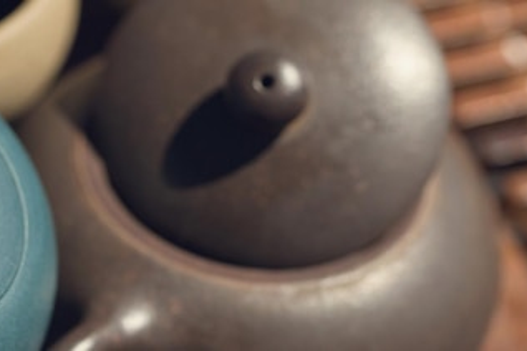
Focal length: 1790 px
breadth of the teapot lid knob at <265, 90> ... 1.7 cm
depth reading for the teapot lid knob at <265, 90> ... 36.2 cm
